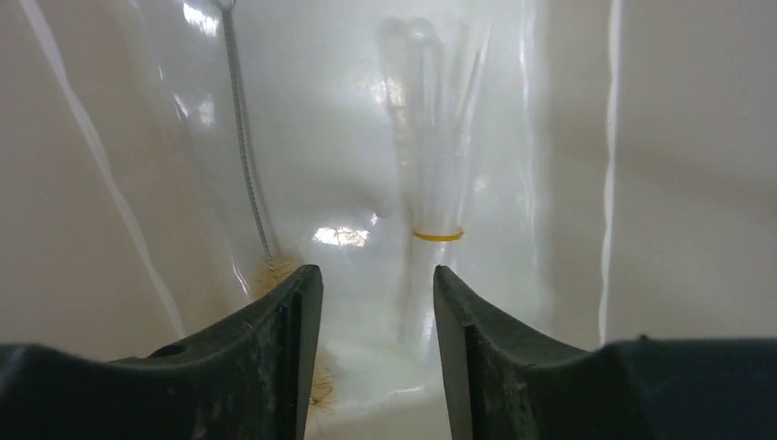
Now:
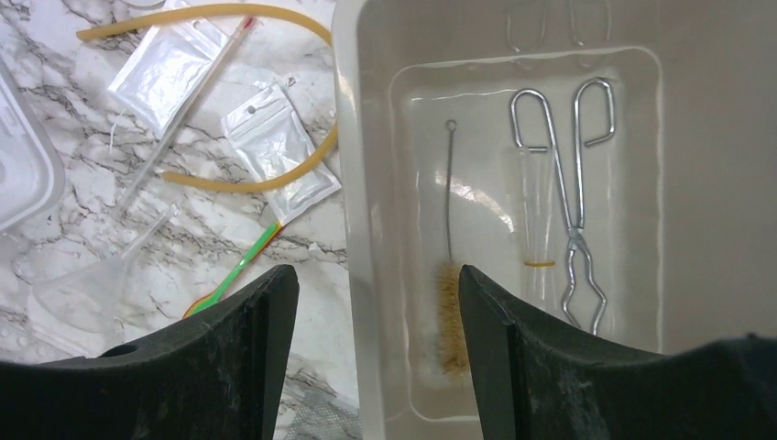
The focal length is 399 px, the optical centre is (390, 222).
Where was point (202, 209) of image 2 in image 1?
out of view
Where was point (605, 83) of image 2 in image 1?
out of view
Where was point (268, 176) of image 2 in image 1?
out of view
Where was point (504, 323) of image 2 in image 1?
on the gripper
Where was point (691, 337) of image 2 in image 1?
hidden
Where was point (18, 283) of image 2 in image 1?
out of view
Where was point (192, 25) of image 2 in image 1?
out of view
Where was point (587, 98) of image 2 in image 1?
out of view
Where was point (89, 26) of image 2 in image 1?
out of view
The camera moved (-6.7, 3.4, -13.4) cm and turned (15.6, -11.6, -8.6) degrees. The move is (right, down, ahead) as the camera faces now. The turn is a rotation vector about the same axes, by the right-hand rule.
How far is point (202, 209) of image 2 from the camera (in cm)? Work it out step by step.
Same point in image 1: out of view, so can't triangulate
Depth by eye ~ 33.1 cm
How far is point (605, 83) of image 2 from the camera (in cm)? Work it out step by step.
Same point in image 1: out of view, so can't triangulate
Depth by eye ~ 29.4 cm
